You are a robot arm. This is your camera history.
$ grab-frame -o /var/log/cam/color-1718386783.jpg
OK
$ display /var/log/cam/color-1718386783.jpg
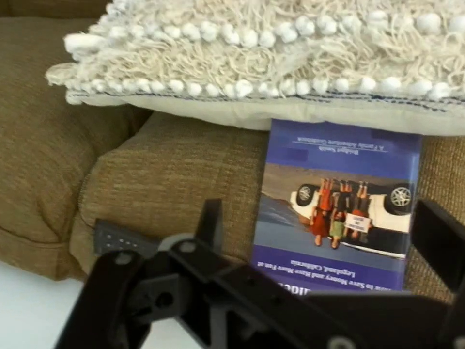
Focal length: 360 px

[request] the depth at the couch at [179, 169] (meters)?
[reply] approx. 0.434 meters
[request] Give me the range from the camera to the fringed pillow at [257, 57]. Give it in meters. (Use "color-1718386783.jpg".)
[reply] approx. 0.318 meters
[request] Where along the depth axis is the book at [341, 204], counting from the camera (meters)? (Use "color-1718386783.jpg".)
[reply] approx. 0.368 meters
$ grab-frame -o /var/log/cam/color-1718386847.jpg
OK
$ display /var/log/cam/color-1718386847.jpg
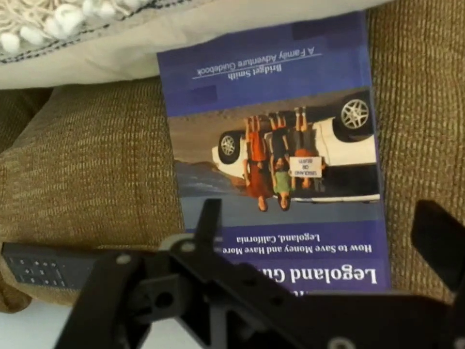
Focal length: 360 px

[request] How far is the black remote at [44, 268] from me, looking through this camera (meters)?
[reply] approx. 0.350 meters
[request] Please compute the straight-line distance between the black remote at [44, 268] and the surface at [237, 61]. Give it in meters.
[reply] approx. 0.268 meters
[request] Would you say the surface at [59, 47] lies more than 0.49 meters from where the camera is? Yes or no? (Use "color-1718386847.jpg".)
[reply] no
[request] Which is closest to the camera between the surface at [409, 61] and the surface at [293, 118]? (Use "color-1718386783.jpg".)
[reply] the surface at [409, 61]
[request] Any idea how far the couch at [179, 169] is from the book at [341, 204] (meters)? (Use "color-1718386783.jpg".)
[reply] approx. 0.194 meters
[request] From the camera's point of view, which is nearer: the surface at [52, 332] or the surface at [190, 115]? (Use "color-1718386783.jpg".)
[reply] the surface at [190, 115]
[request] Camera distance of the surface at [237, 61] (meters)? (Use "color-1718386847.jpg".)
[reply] approx. 0.266 meters
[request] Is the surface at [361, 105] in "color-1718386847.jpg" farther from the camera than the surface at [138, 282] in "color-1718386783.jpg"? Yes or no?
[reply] yes
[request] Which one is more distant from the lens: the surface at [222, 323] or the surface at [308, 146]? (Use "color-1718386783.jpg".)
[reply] the surface at [308, 146]
